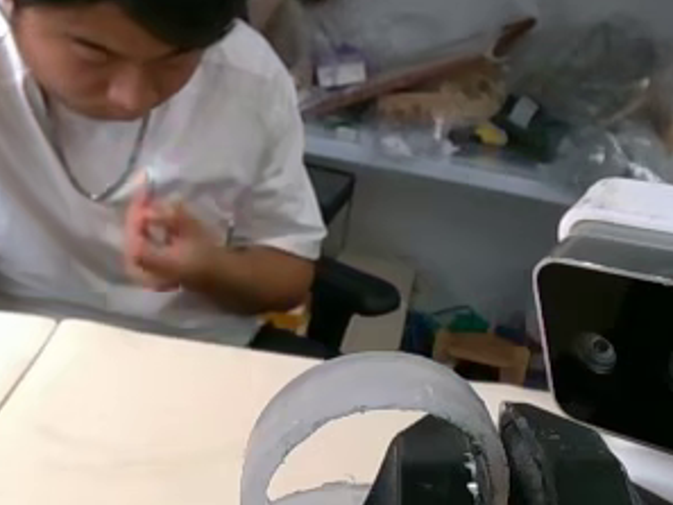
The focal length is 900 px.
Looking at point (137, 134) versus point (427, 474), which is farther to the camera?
point (137, 134)

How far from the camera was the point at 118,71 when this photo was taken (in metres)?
0.75

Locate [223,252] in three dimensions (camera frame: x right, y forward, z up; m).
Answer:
(-0.112, 0.911, -0.002)

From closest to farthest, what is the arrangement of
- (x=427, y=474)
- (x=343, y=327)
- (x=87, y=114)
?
(x=427, y=474) → (x=87, y=114) → (x=343, y=327)

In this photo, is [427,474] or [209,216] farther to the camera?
[209,216]

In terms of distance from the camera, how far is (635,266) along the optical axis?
0.14m

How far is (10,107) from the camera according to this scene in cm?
81.7

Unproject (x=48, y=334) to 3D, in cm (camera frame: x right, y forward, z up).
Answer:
(-20.3, 64.3, -5.9)

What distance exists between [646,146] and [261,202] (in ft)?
2.94

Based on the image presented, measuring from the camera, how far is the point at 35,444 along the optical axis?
488 millimetres

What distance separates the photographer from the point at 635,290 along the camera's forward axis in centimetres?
14.2

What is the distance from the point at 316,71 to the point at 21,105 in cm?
91.1

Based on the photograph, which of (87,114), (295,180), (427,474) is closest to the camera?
(427,474)

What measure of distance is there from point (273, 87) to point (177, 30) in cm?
23.4

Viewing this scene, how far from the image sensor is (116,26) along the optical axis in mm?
709

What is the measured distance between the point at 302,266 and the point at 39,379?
0.45 m

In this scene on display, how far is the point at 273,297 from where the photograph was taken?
95.5 centimetres

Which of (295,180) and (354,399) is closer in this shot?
(354,399)

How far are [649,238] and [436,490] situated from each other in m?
0.09

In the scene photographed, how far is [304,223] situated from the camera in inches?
38.43

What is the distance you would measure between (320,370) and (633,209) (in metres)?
0.08

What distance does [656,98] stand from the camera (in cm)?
161.4

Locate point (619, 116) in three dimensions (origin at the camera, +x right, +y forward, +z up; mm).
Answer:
(508, 1610, 242)
